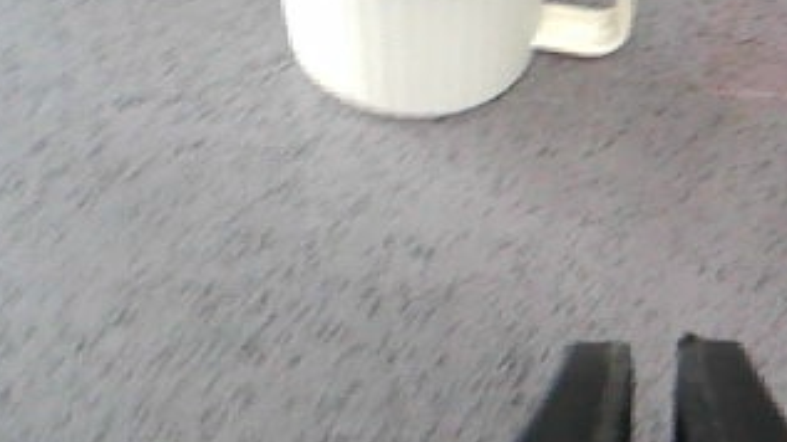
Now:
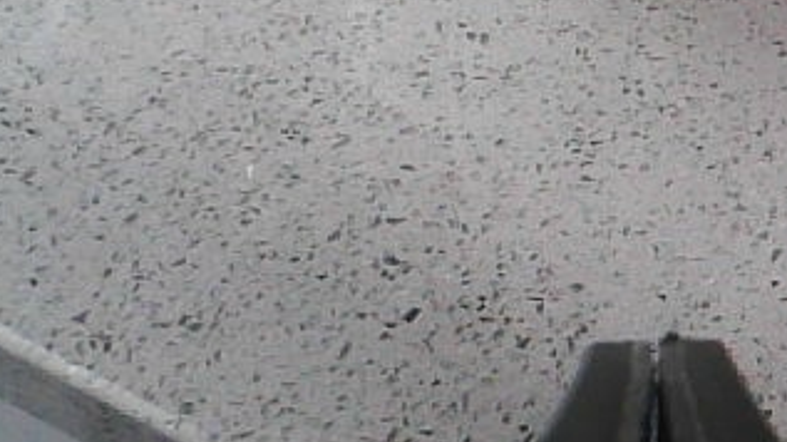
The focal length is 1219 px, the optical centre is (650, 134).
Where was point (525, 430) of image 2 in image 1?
out of view
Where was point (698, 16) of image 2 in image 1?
[623, 236]
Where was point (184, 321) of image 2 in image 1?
out of view
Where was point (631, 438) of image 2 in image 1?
on the gripper
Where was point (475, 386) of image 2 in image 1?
out of view
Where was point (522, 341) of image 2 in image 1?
out of view
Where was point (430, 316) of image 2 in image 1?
out of view
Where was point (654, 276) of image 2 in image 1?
out of view
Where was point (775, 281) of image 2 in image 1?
out of view
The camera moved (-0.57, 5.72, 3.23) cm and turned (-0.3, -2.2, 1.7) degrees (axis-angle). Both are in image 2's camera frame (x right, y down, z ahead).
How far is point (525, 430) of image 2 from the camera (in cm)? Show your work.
In image 1: out of view, so can't triangulate
Depth by eye ≈ 23.4 cm
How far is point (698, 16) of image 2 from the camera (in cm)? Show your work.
In image 1: (623, 236)
Lens distortion: small
Without the rotation = (623, 236) rotated by (0.3, 2.2, -1.7) degrees = (673, 230)
Shift in y = 230 − 16 = 214 px
Pixels from centre = 230 − 134 = 96 px
Depth = (focal length × move down − pixels from centre × move ahead) ÷ shift = (1219 × 5.72 − 96 × 3.23) ÷ 214 = (6972.68 − 310.08) ÷ 214 = 6662.6 ÷ 214 = 31.1 cm
